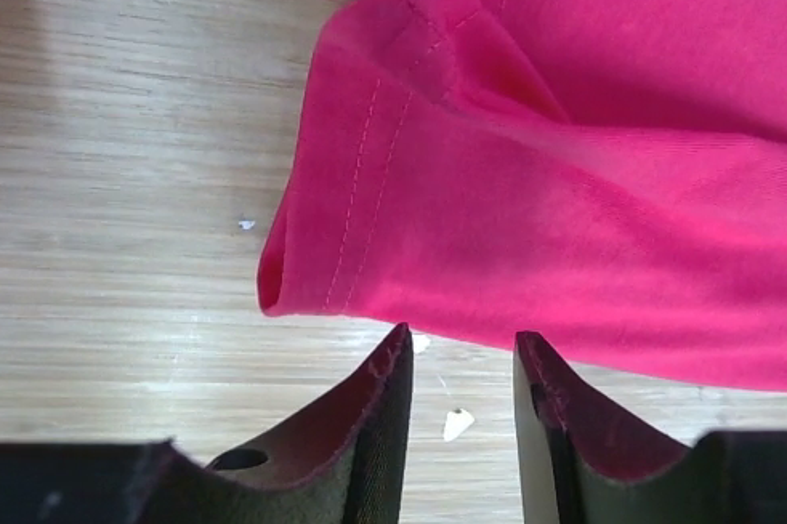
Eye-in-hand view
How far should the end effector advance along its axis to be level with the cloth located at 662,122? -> 1.5 inches
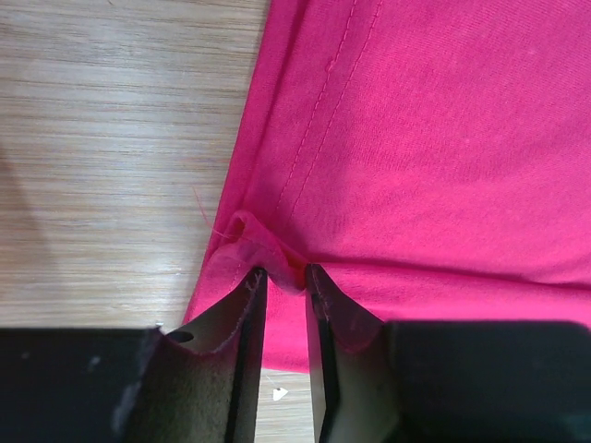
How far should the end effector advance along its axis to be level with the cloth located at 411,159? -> 0.7 inches
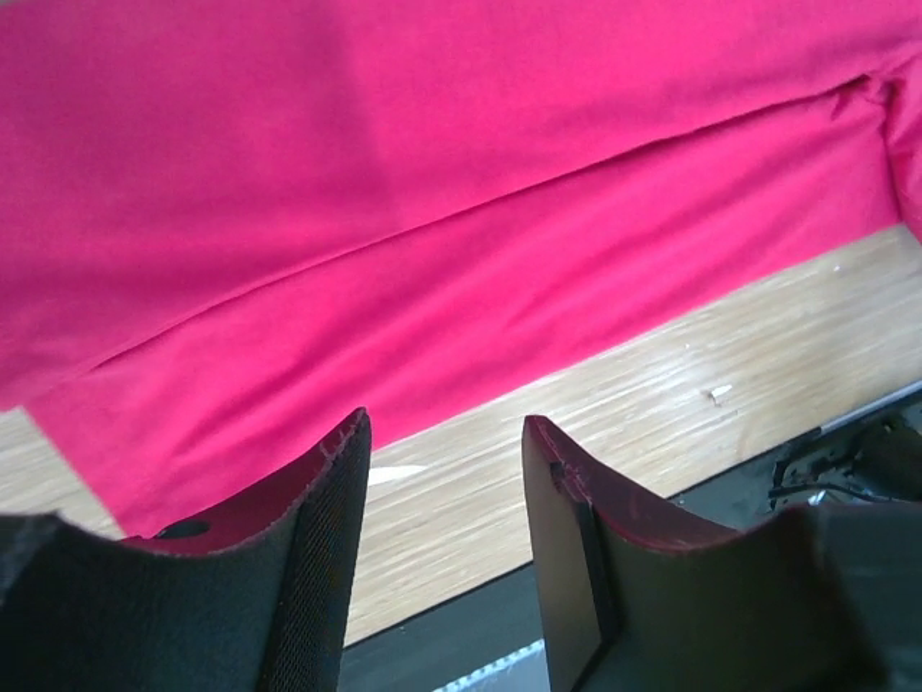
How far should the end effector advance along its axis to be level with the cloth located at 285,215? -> 3.6 inches
